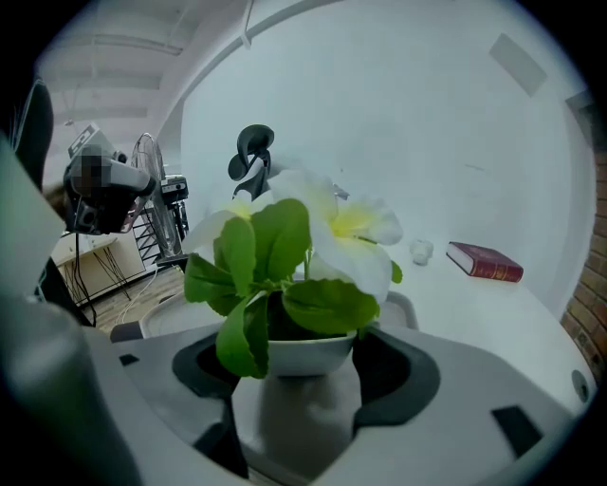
1. does the white pot at (304,353) exceed 10cm in distance from the camera
No
2. Would pixel (400,192) be more than 19cm from the camera in this shot?
Yes
3. Pixel (282,227) is less than 17cm from camera, true?
Yes
4. What depth does the camera see pixel (224,264) at, in centimetres?
7.7cm
